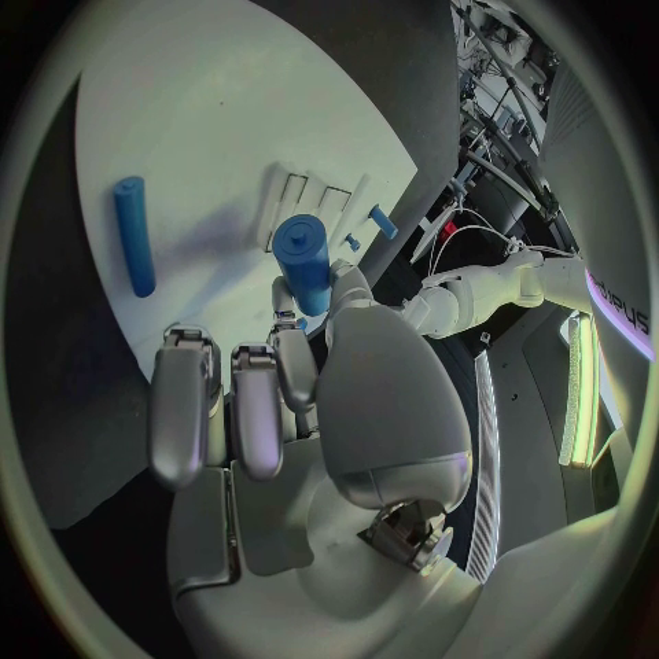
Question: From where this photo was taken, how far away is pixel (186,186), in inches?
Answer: The camera is 2.7 inches from pixel (186,186).

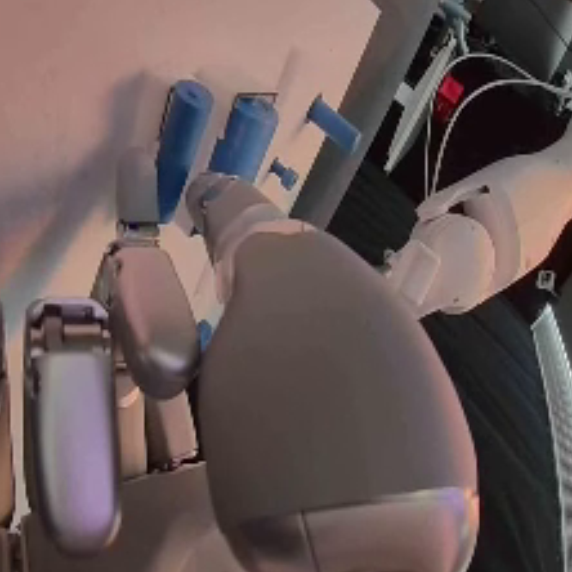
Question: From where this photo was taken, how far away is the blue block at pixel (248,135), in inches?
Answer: The camera is 5.6 inches from the blue block at pixel (248,135).

